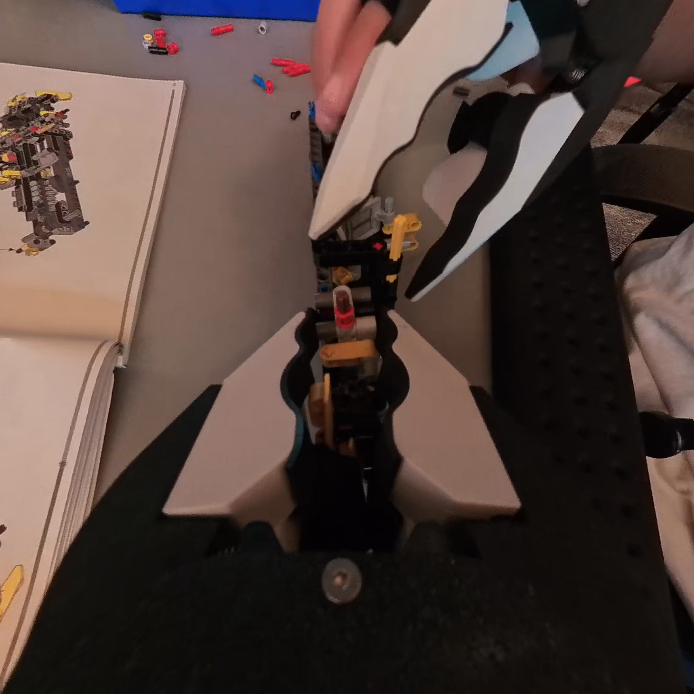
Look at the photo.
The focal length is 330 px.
In camera coordinates, the spot at pixel x=288, y=181 has a depth of 282 millimetres.
Along the camera's viewing axis, the spot at pixel x=36, y=191 is 246 millimetres out.
The distance from the camera to the spot at pixel x=389, y=446 is 77 millimetres.
When the spot at pixel x=422, y=360 and the spot at pixel x=403, y=305 are compared by distance to the camera, the closer is the spot at pixel x=422, y=360.
